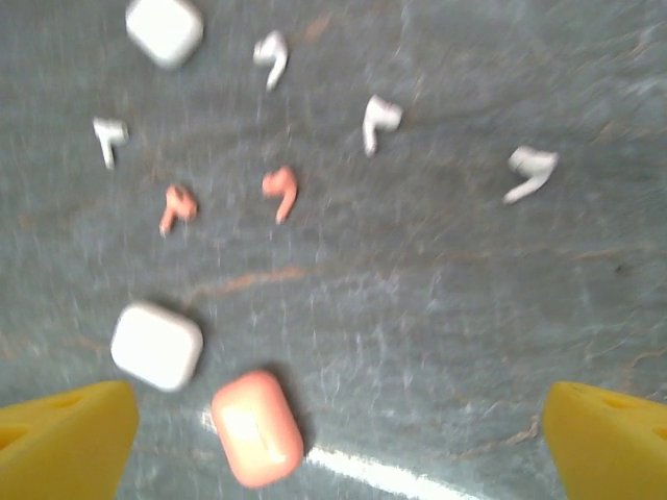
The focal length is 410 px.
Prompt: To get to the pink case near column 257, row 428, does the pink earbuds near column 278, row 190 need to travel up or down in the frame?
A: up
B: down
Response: B: down

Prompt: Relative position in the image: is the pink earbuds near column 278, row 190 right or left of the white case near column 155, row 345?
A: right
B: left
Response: A: right

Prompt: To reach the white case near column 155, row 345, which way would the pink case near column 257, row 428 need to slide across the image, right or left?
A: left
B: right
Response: A: left

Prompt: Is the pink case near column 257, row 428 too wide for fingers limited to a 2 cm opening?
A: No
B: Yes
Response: B: Yes

